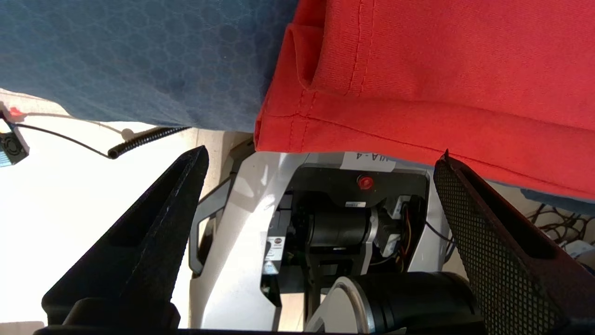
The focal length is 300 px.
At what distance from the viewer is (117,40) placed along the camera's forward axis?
0.363 ft

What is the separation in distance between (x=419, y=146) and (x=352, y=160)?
360 millimetres

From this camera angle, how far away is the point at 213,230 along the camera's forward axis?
0.553 meters

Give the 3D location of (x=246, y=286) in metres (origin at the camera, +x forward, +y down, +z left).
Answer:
(0.588, 0.223, 0.102)

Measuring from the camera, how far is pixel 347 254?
645 millimetres

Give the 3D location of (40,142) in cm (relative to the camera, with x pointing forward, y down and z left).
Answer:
(61.6, -6.0, 53.0)

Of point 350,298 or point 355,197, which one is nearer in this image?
point 350,298

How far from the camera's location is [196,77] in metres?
0.128

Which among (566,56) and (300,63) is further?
(566,56)

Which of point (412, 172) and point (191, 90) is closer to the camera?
point (191, 90)

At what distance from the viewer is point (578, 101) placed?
0.143 metres

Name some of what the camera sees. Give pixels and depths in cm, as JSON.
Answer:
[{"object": "garment", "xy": [418, 70], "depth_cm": 12.0}]

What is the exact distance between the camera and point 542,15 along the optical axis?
119 millimetres

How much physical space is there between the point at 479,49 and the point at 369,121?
0.172 ft

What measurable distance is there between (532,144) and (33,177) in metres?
0.846

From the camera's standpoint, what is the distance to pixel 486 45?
0.120 meters

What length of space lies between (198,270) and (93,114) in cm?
47.8

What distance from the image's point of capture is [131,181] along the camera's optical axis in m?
0.694
